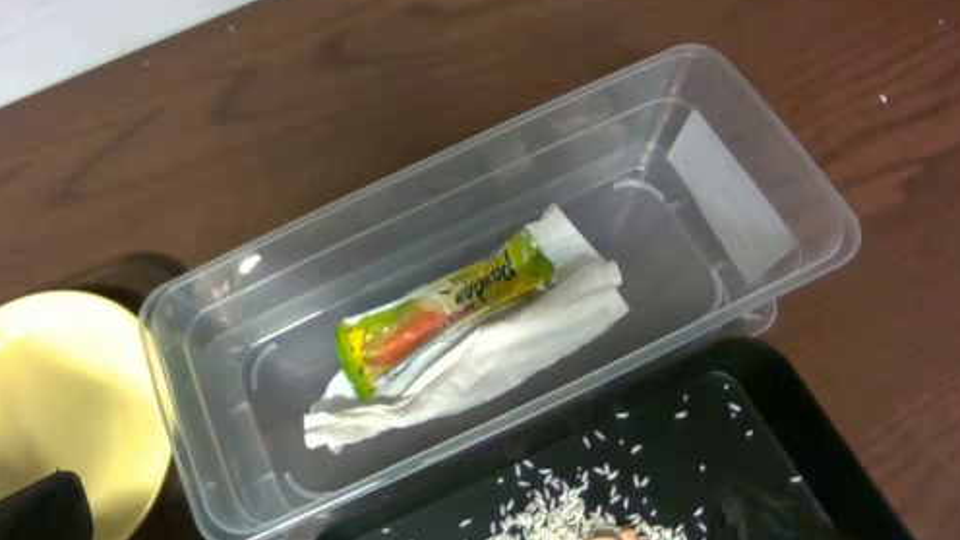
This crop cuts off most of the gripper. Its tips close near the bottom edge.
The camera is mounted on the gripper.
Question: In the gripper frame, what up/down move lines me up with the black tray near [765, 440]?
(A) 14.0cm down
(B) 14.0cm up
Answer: A

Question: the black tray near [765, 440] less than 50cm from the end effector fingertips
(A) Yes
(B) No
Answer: A

